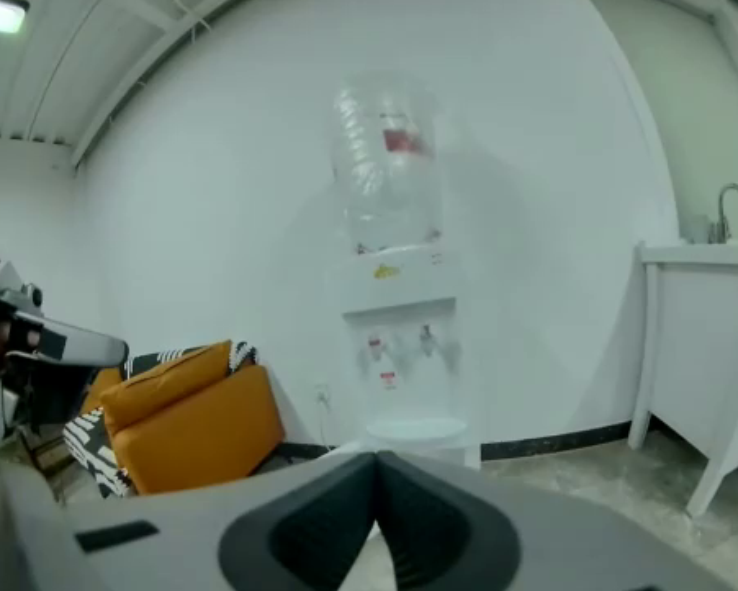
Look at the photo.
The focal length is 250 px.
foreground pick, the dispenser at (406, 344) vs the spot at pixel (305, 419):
The dispenser at (406, 344)
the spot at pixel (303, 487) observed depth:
67 mm
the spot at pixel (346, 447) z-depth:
568 mm
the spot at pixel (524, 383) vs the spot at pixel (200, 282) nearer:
The spot at pixel (524, 383)
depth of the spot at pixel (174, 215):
1158 mm
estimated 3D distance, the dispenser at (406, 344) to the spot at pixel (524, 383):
588 mm
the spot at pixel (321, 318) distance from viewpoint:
968 mm
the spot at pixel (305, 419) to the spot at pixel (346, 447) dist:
568 mm
